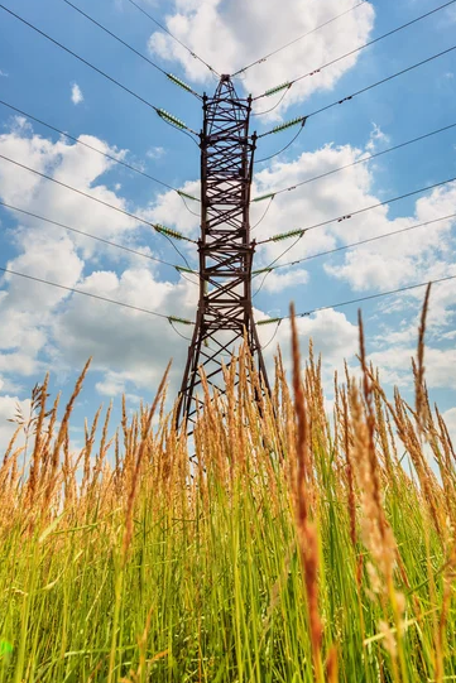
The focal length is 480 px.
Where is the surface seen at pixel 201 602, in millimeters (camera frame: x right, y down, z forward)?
(-103, 1023, 1922)

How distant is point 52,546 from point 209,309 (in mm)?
9276

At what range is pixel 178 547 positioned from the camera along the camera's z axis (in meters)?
2.15

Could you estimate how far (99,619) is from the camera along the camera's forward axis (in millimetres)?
1911

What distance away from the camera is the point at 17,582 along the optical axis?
71.2 inches

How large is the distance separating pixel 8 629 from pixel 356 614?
1.21 m

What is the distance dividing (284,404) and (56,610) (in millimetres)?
1318

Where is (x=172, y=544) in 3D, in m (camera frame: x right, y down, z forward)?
(-0.24, 0.88, 2.12)

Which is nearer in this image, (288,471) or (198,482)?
(288,471)

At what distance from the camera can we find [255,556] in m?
1.90

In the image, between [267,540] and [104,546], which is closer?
[267,540]

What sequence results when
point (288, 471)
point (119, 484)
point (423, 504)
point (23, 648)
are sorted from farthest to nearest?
1. point (119, 484)
2. point (423, 504)
3. point (288, 471)
4. point (23, 648)

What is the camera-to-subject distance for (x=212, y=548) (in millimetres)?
1896

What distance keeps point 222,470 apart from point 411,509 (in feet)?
3.59

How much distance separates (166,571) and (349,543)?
2.29 ft

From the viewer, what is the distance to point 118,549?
1473 millimetres

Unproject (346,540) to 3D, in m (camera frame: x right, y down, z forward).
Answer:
(0.45, 0.75, 1.84)

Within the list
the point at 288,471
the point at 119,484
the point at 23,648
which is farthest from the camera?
the point at 119,484

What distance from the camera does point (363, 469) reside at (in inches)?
21.4

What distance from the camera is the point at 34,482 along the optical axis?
1433 millimetres

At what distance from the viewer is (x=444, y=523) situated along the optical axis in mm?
1085

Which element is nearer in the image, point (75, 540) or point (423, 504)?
point (423, 504)

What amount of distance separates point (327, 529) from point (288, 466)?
0.73 m
